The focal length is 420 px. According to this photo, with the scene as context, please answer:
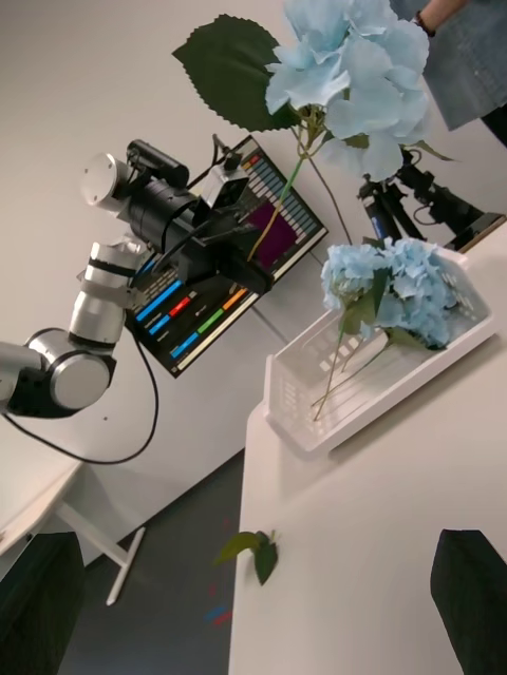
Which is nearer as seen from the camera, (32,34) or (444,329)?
(444,329)

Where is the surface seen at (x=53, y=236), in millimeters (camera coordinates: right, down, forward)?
(-1120, -589, 2374)

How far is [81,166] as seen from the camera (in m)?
2.268

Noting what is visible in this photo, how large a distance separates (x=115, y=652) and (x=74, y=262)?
2121mm

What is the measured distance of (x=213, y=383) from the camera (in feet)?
8.817

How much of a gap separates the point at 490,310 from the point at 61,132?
2.390 m

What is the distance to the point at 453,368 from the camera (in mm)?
587

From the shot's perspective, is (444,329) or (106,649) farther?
(106,649)

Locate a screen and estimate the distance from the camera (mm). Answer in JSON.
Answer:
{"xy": [216, 316], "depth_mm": 2086}

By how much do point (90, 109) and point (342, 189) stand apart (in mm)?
1422

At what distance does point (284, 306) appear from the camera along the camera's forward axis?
247.1 centimetres

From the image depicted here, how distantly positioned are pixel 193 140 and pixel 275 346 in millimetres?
1269

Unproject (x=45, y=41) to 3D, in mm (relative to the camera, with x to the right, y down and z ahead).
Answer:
(-1029, -1518, 2090)

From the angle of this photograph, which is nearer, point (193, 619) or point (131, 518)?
point (193, 619)

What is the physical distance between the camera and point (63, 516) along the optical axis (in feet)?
9.142

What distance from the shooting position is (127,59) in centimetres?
211.8

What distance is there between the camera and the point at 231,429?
280.1 cm

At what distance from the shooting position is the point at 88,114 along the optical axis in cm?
219.3

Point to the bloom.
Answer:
(350, 79)
